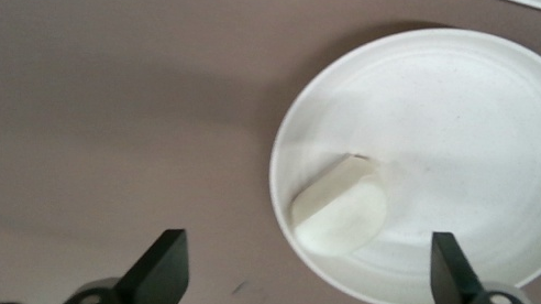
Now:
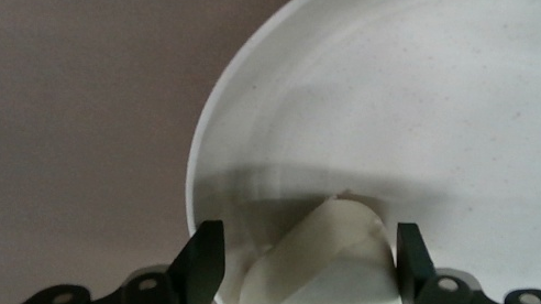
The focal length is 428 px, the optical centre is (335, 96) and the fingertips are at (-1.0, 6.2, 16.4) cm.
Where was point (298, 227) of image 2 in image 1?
[331, 171]
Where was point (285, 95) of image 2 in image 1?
[333, 95]
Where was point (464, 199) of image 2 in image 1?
[425, 163]
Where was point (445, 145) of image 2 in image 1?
[418, 131]
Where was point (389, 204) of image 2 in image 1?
[383, 162]
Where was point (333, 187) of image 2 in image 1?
[352, 150]
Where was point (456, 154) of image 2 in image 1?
[423, 136]
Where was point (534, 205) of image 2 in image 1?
[463, 169]
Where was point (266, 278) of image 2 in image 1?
[315, 196]
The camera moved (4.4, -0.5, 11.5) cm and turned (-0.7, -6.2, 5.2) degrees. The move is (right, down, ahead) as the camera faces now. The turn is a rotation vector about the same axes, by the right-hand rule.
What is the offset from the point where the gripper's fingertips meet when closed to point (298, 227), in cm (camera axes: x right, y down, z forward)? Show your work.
Match in image 1: (331, 171)
Lens distortion: small
With the camera's turn undone = (331, 171) rotated by (0.7, 6.2, -5.2) degrees = (384, 164)
Shift in x = 384 - 298 = 86 px
Pixels from centre = 384 - 335 = 49 px
Depth = (focal length · move right - pixels from centre · move ahead) / shift = (428 · 4.4 - 49 · 11.5) / 86 = (1883.2 - 563.5) / 86 = 1319.7 / 86 = 15.3 cm
Right of the camera = (x - centre x) · depth / focal length = (298 - 335) · 15.3 / 428 = -1.3 cm
Down from the camera = (y - centre y) · depth / focal length = (227 - 96) · 15.3 / 428 = 4.7 cm
Offset = (right, down, depth) - fingertips = (-1.3, 4.7, 15.3) - (-1.0, 6.2, 16.4) = (-0.3, -1.5, -1.1) cm
Is that point where the fingertips would close? maybe
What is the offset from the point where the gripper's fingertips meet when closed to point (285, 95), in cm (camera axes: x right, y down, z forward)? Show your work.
Match in image 1: (333, 95)
Lens distortion: small
With the camera's turn undone = (333, 95) rotated by (0.7, 6.2, -5.2) degrees = (379, 88)
Shift in x = 379 - 285 = 94 px
Pixels from centre = 379 - 335 = 44 px
Depth = (focal length · move right - pixels from centre · move ahead) / shift = (428 · 4.4 - 44 · 11.5) / 94 = (1883.2 - 506) / 94 = 1377.2 / 94 = 14.7 cm
Right of the camera = (x - centre x) · depth / focal length = (285 - 335) · 14.7 / 428 = -1.7 cm
Down from the camera = (y - centre y) · depth / focal length = (95 - 96) · 14.7 / 428 = 0.0 cm
Offset = (right, down, depth) - fingertips = (-1.7, 0.0, 14.7) - (-1.0, 6.2, 16.4) = (-0.7, -6.2, -1.7) cm
Is that point where the fingertips would close? no
